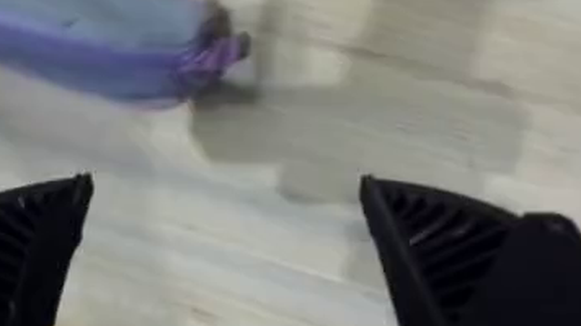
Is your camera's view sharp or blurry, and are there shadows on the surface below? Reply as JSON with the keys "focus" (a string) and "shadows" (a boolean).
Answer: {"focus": "blurry", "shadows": true}
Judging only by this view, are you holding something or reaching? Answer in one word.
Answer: Reaching
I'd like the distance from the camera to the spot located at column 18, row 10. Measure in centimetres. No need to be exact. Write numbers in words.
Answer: twenty-eight centimetres
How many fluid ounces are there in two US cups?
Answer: 16 fluid ounces
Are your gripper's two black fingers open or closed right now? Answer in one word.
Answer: Open
